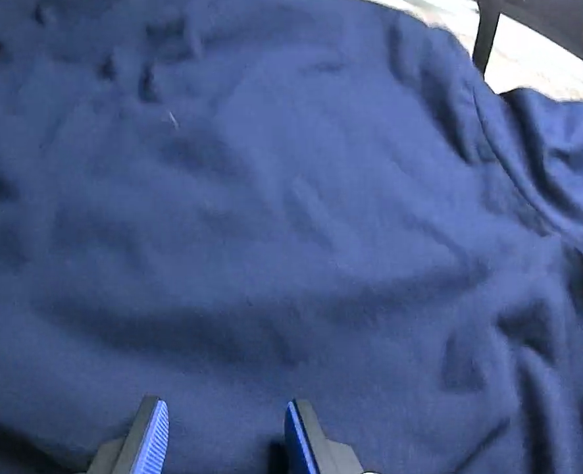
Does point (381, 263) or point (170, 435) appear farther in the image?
point (381, 263)

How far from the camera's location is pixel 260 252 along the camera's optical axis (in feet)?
0.512

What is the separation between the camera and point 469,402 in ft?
0.431

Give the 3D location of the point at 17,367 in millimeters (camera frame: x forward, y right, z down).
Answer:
(112, -94, 43)

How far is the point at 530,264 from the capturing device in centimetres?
17.1

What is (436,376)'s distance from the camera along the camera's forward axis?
0.455 ft

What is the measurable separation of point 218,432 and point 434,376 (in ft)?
0.267

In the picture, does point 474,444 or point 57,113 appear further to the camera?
point 57,113

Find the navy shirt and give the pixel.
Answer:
(224, 207)

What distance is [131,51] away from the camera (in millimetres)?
223

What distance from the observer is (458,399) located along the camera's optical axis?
13.2 cm

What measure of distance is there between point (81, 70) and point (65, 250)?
134 millimetres

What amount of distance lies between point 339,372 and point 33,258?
0.128 metres

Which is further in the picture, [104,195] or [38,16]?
[38,16]

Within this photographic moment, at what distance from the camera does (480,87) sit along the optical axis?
0.243 m

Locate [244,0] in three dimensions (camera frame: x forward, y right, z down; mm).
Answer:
(260, -26, -174)

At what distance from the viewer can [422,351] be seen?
0.145 meters
